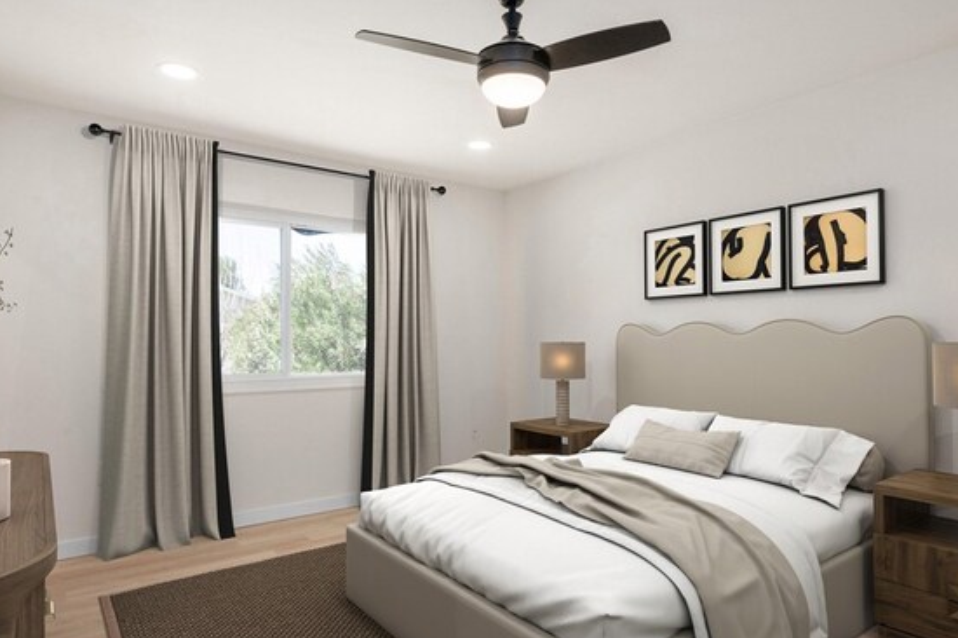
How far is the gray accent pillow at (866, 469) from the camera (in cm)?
288.9
